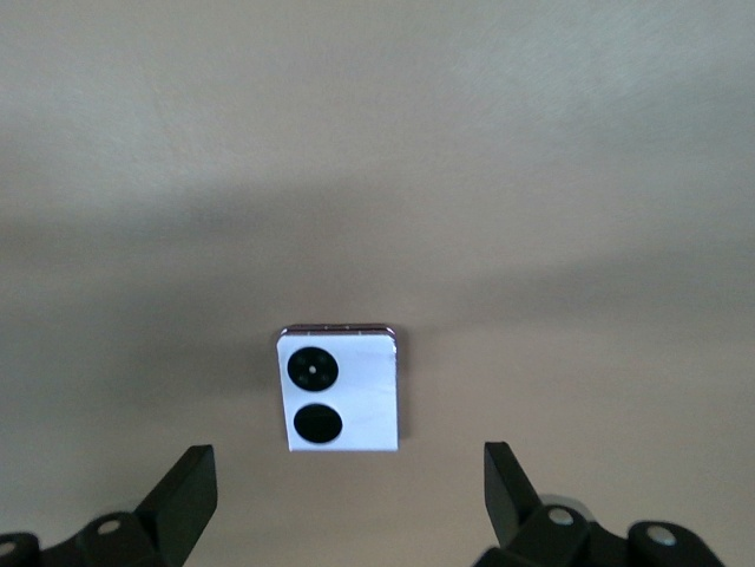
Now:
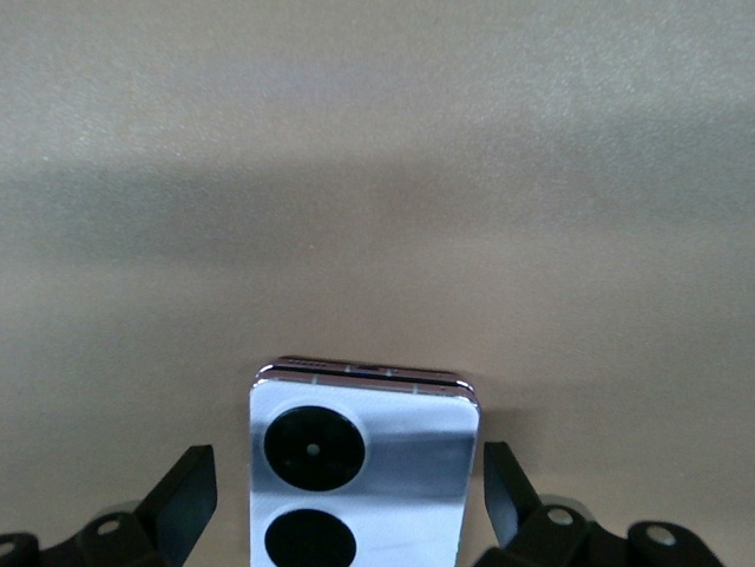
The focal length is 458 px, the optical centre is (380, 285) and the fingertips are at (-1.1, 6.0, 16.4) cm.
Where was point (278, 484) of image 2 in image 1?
[297, 391]
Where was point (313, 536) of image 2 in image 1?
[319, 418]
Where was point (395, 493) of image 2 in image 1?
[358, 390]
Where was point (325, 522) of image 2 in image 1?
[323, 409]
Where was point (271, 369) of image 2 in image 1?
[287, 331]
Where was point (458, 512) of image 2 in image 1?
[393, 397]
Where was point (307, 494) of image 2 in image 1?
[312, 394]
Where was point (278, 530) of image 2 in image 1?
[300, 417]
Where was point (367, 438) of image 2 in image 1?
[338, 361]
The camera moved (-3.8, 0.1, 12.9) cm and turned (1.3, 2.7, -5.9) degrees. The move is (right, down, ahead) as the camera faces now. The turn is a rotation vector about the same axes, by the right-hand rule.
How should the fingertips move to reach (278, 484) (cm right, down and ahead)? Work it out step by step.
Same point in image 1: (297, 391)
Lens distortion: small
Corrected for the turn = (297, 391) rotated by (-1.3, -2.7, 5.9) degrees = (263, 393)
Shift in y = 393 - 484 = -91 px
Pixels from centre = 393 - 285 = 108 px
Depth = (focal length · move down - pixels from centre · move ahead) / shift = (458 · 0.1 - 108 · 12.9) / (-91) = (45.8 - 1393.2) / (-91) = -1347.4 / (-91) = 14.8 cm
Right of the camera = (x - centre x) · depth / focal length = (278 - 380) · 14.8 / 458 = -3.3 cm
Down from the camera = (y - centre y) · depth / focal length = (484 - 285) · 14.8 / 458 = 6.4 cm
Offset = (right, down, depth) - fingertips = (-3.3, 6.4, 14.8) - (-1.1, 6.0, 16.4) = (-2.2, 0.4, -1.6) cm
If I closed now, would that point be between the fingertips? maybe
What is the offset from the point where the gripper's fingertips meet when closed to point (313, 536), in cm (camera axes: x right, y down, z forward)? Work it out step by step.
Same point in image 1: (319, 418)
Lens distortion: small
Corrected for the turn = (319, 418) rotated by (-1.3, -2.7, 5.9) degrees = (282, 422)
Shift in y = 422 - 536 = -114 px
Pixels from centre = 422 - 285 = 137 px
Depth = (focal length · move down - pixels from centre · move ahead) / shift = (458 · 0.1 - 137 · 12.9) / (-114) = (45.8 - 1767.3) / (-114) = -1721.5 / (-114) = 15.1 cm
Right of the camera = (x - centre x) · depth / focal length = (313 - 380) · 15.1 / 458 = -2.2 cm
Down from the camera = (y - centre y) · depth / focal length = (536 - 285) · 15.1 / 458 = 8.3 cm
Offset = (right, down, depth) - fingertips = (-2.2, 8.3, 15.1) - (-1.1, 6.0, 16.4) = (-1.1, 2.3, -1.3) cm
If I closed now, would that point be between the fingertips? no
